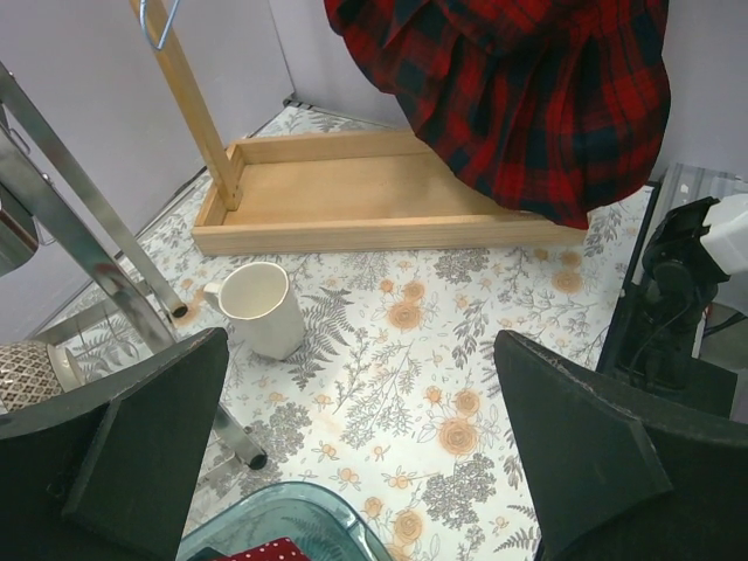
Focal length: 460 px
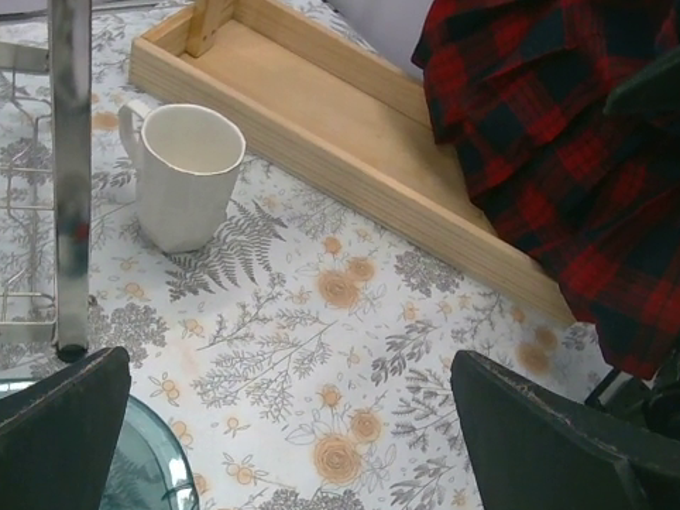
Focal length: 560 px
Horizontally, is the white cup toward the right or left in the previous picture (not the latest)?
Left.

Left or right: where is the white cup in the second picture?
Left.

